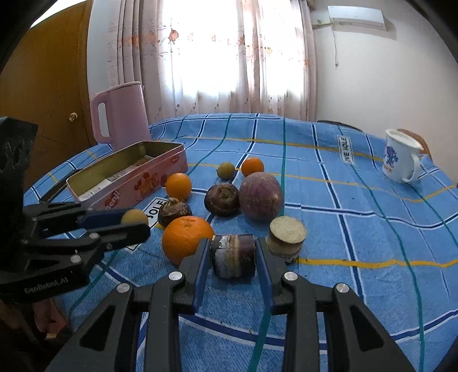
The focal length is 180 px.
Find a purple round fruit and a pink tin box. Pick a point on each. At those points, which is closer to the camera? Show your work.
Purple round fruit: pixel (261, 199), depth ≈ 16.3 cm
Pink tin box: pixel (120, 180), depth ≈ 19.5 cm
Compare the depths: 16.3 < 19.5
Answer: purple round fruit
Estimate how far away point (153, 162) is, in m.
0.24
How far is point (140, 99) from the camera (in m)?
0.43
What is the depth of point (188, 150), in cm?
40.1
